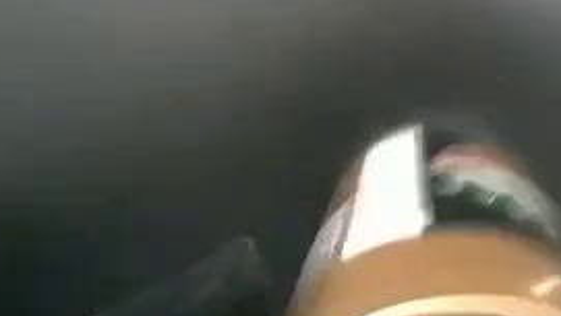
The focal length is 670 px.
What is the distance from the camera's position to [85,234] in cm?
21.0

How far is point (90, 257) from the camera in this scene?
0.693 feet

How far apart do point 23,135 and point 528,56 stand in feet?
0.464

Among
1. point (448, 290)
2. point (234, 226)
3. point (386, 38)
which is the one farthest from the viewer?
point (234, 226)

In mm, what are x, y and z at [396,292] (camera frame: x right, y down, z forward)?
(14, 16, 79)

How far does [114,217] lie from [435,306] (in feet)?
0.483

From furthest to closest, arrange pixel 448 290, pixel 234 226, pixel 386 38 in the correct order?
pixel 234 226 > pixel 386 38 > pixel 448 290

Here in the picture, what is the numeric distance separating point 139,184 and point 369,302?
5.25 inches

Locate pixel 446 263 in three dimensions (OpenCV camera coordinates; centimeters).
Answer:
(2.1, 1.4, 8.4)

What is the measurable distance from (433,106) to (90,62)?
9.4 centimetres

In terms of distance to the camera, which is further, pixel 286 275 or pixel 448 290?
pixel 286 275

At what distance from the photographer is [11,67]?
202 millimetres

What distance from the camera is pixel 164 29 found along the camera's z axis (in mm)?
190

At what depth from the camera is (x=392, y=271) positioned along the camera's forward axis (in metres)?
0.086

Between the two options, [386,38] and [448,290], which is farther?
[386,38]

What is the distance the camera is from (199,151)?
7.76 inches

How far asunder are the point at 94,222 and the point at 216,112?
0.049m

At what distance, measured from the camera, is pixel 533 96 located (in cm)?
17.3

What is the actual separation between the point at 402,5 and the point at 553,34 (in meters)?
0.041

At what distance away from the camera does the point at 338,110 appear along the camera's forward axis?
185 mm

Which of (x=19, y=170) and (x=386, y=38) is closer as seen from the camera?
(x=386, y=38)

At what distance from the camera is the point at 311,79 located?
0.185 meters

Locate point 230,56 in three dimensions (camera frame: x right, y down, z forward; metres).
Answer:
(-0.012, -0.027, 0.188)
